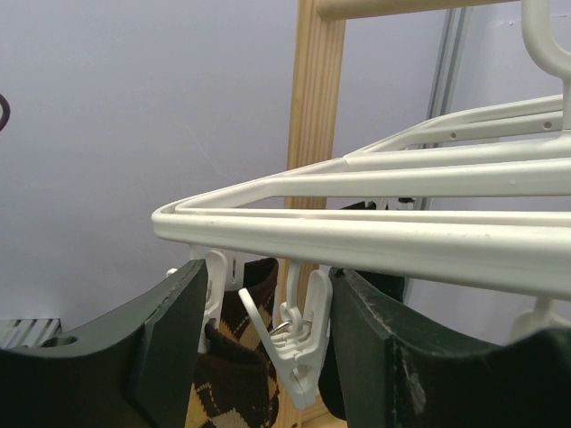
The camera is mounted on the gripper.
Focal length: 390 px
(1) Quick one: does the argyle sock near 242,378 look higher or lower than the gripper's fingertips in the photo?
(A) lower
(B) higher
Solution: (A)
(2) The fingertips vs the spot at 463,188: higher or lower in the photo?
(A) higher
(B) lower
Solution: (B)
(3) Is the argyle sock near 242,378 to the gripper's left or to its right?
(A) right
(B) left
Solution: (B)
